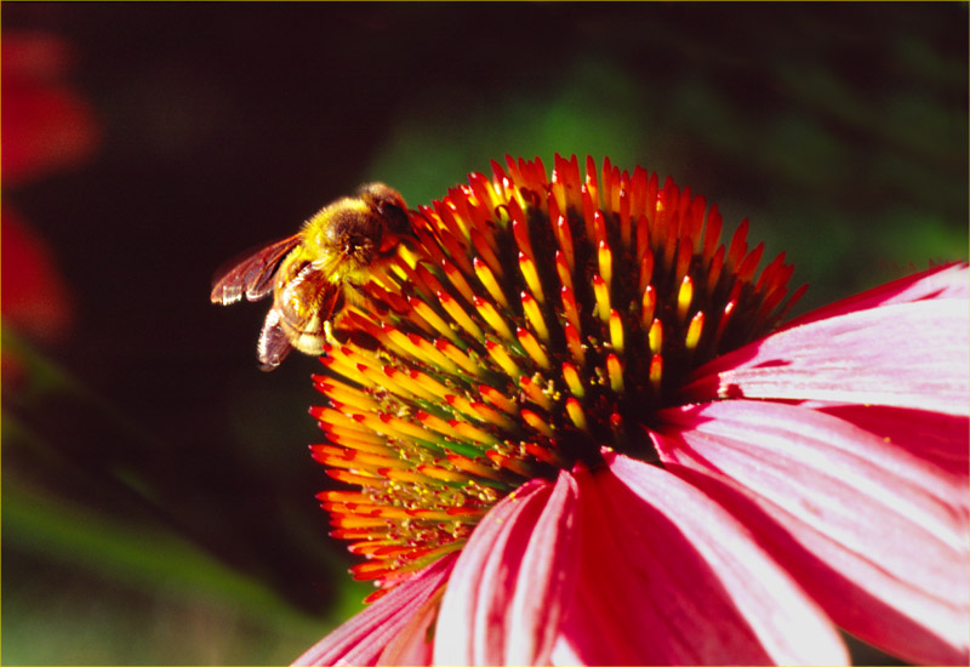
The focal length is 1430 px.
1. Let me know the depth of the honey bee @ (317, 271).
A) 9.6 cm
B) 17.0 cm
C) 5.4 cm
A
2. Camera-to-spiky disc floret @ (523, 345) range?
A) 13.9 cm
B) 8.8 cm
C) 35.1 cm
D) 22.1 cm
B
3. For the surface at (897, 239) and the surface at (862, 545), which is farther from the camera?
A) the surface at (897, 239)
B) the surface at (862, 545)
A
4. depth of the surface at (424, 370)
A) 2.9 cm
B) 5.2 cm
C) 16.3 cm
D) 9.2 cm
D
5. Distance between the surface at (969, 83) and the spiky disc floret @ (523, 345) please
A) 4.0 cm
B) 12.5 cm
C) 2.3 cm
D) 7.1 cm
D
6. Give the depth of the surface at (969, 83) relative to the camera.
A) 13.7 cm
B) 29.2 cm
A
7. The honey bee @ (317, 271) from the surface at (862, 545), distance?
A) 1.8 cm
B) 2.8 cm
C) 1.2 cm
D) 4.3 cm
D
